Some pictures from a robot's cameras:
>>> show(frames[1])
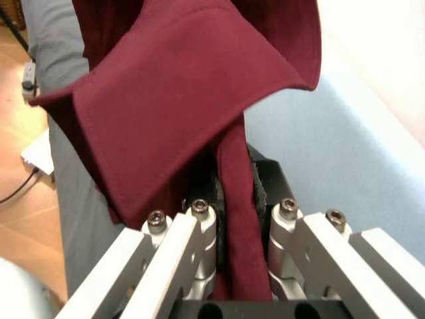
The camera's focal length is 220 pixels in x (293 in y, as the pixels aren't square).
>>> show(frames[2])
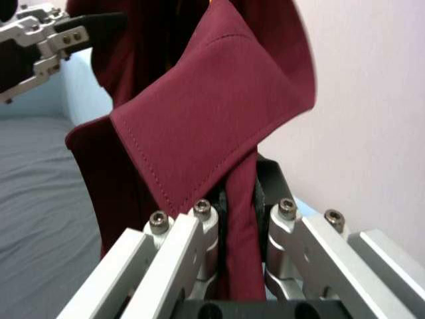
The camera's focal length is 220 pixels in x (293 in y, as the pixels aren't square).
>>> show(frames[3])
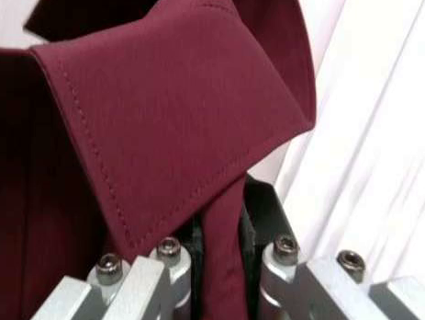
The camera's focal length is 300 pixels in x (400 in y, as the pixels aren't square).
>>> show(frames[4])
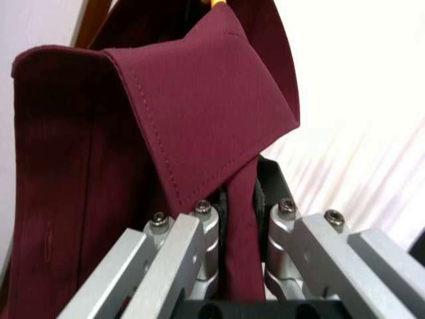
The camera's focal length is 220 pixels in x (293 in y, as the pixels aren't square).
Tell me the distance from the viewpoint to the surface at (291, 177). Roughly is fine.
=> 43 cm.
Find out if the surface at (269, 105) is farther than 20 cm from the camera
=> No.
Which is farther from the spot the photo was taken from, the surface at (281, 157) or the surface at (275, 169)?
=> The surface at (281, 157).
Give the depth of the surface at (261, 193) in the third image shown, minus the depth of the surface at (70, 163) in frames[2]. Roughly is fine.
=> -76 cm.
